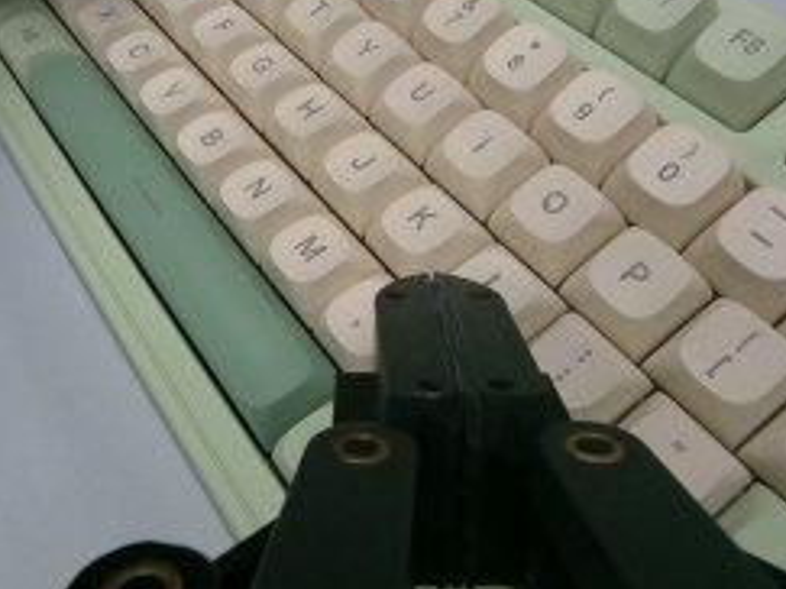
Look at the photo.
Query: Estimate depth: the keyboard. In centimeters, please.
Result: I'd say 14.9 centimeters.
Query: How far should the jaws open to grab the green spacebar? In centimeters, please.
Result: 1.6 centimeters, roughly.
